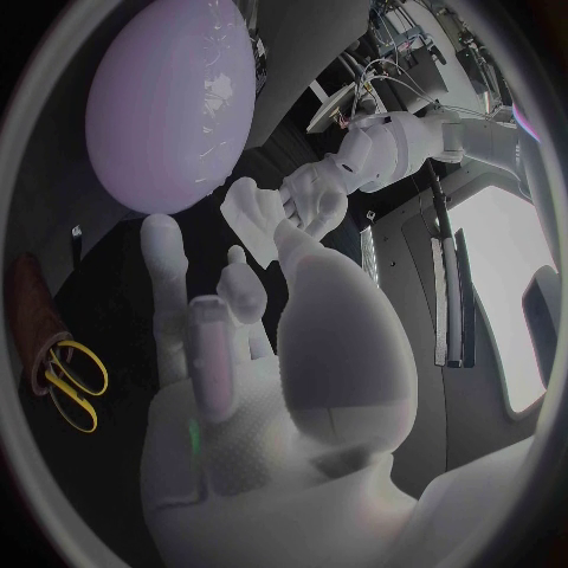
the point at x=419, y=218 range from camera (feet) = 5.5
the point at x=275, y=272 camera range (feet) = 2.8
the point at x=418, y=294 distance to camera (feet) = 4.2
the point at x=420, y=281 → the point at x=419, y=218 length (feet) = 3.1
measured distance the point at x=275, y=272 to the point at x=420, y=272 (feet) = 5.4
Distance (the point at x=418, y=294, the point at x=420, y=251) (feet) = 1.7
